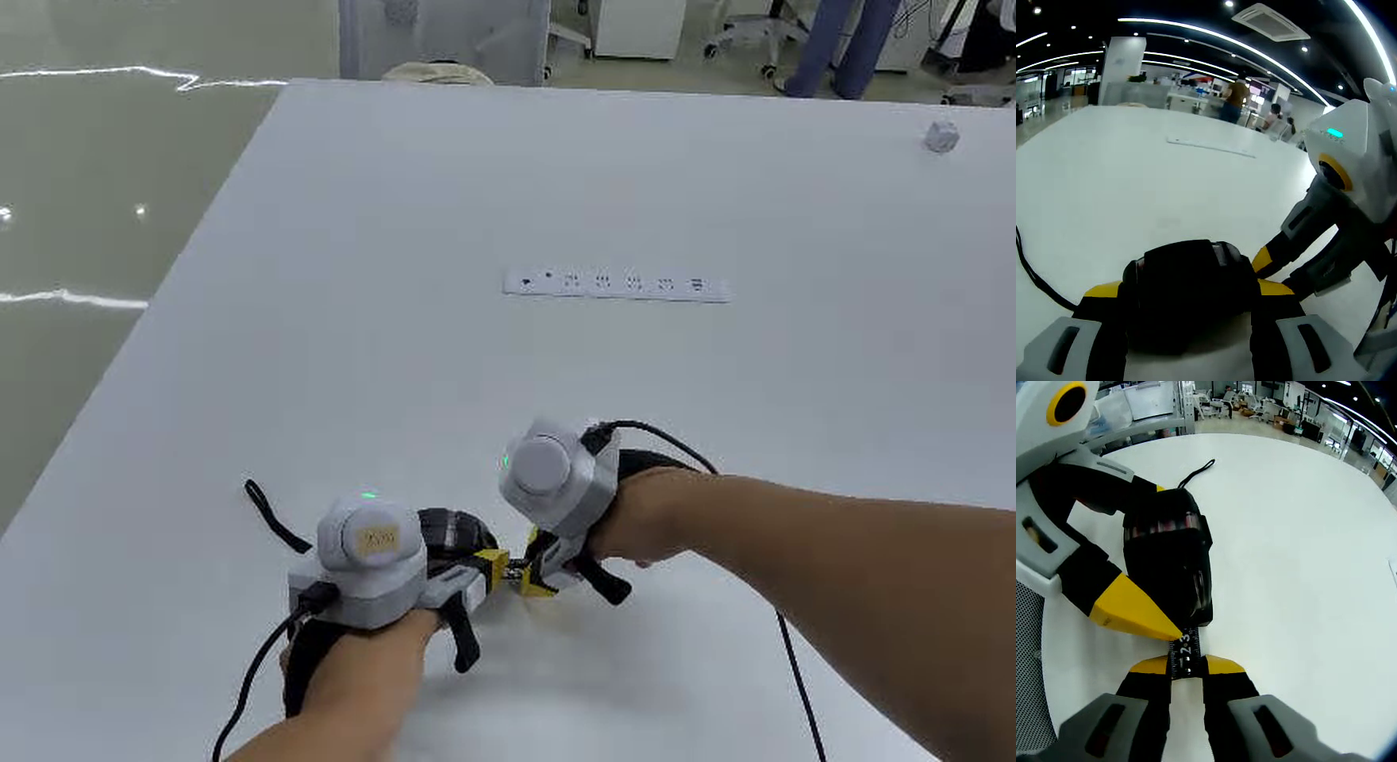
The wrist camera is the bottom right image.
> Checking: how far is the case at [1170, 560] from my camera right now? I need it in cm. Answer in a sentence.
From the lens, the case at [1170, 560] is about 7.8 cm away.
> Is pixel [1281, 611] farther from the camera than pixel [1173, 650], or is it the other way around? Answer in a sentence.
Between pixel [1281, 611] and pixel [1173, 650], the more distant from the lens is pixel [1281, 611].
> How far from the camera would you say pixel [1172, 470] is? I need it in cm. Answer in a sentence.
The z-distance from the camera to pixel [1172, 470] is 24.1 cm.
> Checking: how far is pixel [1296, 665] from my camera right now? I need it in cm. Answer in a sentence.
Relative to the camera, pixel [1296, 665] sits at a depth of 12.0 cm.
